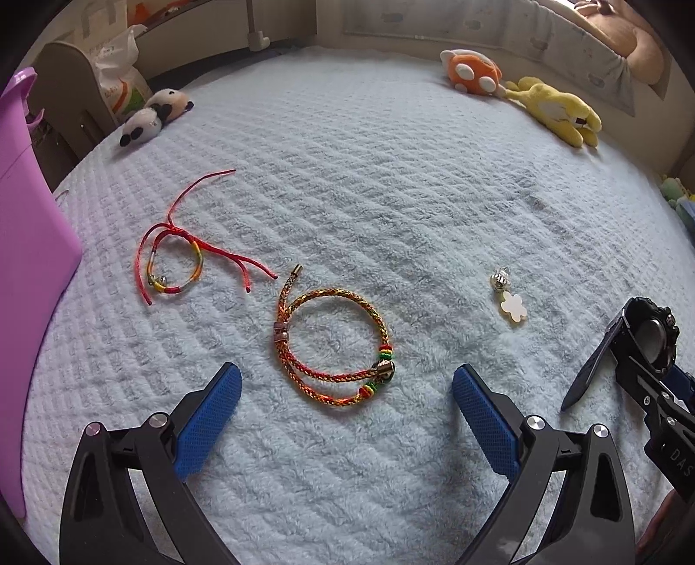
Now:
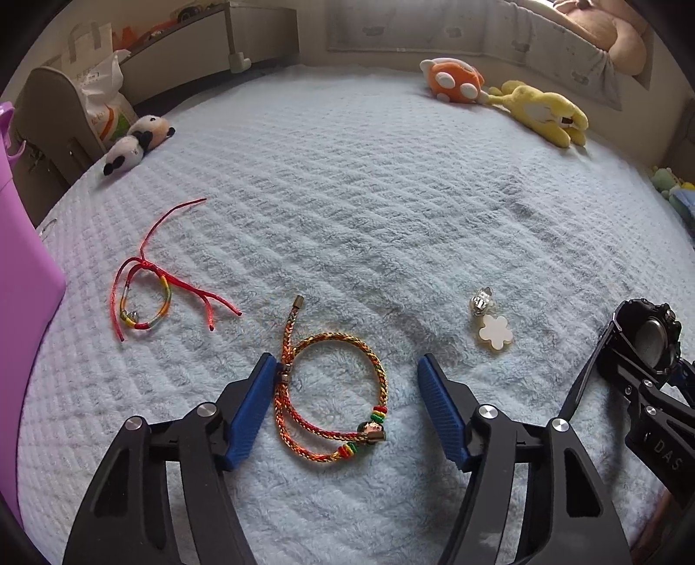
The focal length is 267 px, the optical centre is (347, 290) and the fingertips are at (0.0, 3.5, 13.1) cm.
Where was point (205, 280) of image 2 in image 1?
[239, 247]
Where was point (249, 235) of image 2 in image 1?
[283, 206]
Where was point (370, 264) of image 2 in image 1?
[401, 238]
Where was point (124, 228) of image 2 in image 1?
[147, 196]
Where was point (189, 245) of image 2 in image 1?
[221, 213]
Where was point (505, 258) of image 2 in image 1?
[520, 244]
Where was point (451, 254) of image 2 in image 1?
[473, 236]
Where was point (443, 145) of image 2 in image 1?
[463, 135]
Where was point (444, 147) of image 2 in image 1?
[464, 137]
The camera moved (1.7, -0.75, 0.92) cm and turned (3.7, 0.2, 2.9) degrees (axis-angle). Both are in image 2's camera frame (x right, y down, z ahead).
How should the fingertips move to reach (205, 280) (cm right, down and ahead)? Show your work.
In image 1: (239, 247)
Lens distortion: too large to triangulate
Depth by eye ≈ 14.0 cm
Right of the camera ≈ -8.3 cm
Down from the camera ≈ -0.6 cm
Offset = (right, down, depth) - fingertips = (-8.3, -0.6, 14.0) - (0.0, 3.5, 13.1) = (-8.3, -4.1, 0.9) cm
Between the fingers? no
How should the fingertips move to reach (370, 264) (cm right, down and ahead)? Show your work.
In image 1: (401, 238)
Lens distortion: small
Without the rotation = (401, 238) rotated by (-3.7, -0.2, -2.9) degrees = (397, 253)
Shift in x = 397 - 370 = 27 px
Pixels from centre = 397 - 347 = 50 px
Depth = (focal length × move right - pixels from centre × move ahead) / shift = (267 × 1.7 - 50 × 0.92) / 27 = (453.9 - 46) / 27 = 407.9 / 27 = 15.1 cm
Right of the camera = (x - centre x) × depth / focal length = (370 - 347) × 15.1 / 267 = 1.3 cm
Down from the camera = (y - centre y) × depth / focal length = (264 - 290) × 15.1 / 267 = -1.5 cm
Offset = (right, down, depth) - fingertips = (1.3, -1.5, 15.1) - (0.0, 3.5, 13.1) = (1.3, -5.0, 2.0) cm
Between the fingers? no
